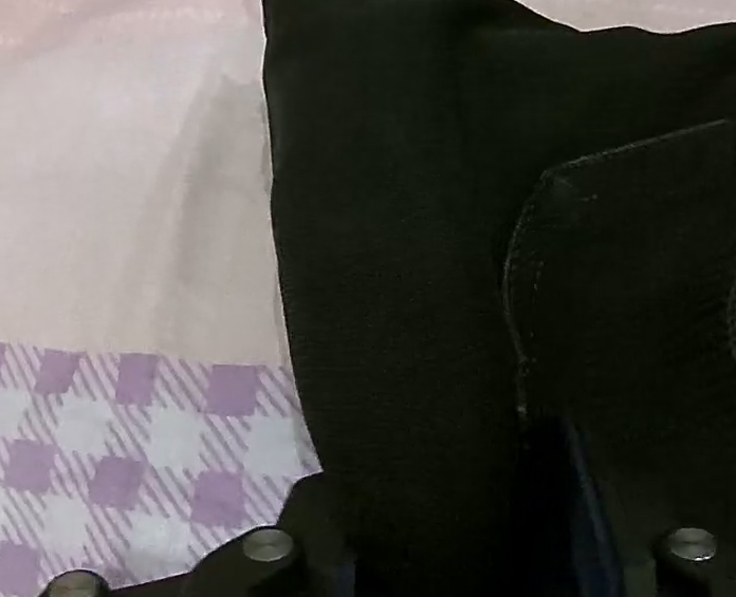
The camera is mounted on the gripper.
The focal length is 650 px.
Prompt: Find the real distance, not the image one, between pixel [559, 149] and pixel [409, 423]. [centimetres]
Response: 6.3

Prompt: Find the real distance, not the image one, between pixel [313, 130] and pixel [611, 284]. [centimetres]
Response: 6.4

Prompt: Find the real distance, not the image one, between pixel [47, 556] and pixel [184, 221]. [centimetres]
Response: 9.5

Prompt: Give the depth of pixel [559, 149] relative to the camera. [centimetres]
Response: 12.3

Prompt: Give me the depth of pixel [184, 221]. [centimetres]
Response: 17.4

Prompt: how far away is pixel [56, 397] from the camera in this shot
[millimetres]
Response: 150

